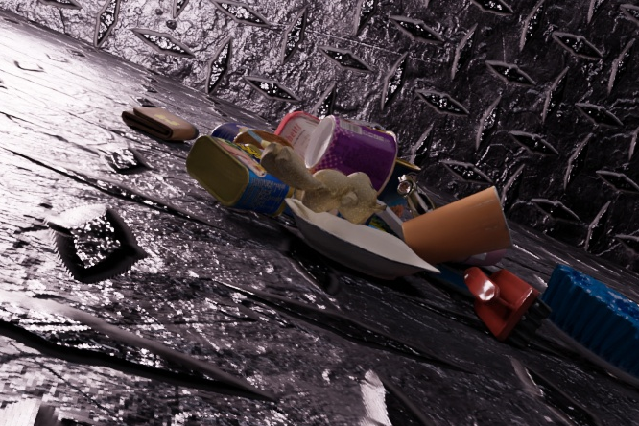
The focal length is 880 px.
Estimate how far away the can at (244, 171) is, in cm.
101.5
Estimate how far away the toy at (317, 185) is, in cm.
96.4
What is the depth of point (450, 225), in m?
1.035
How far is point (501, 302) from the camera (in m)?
0.916
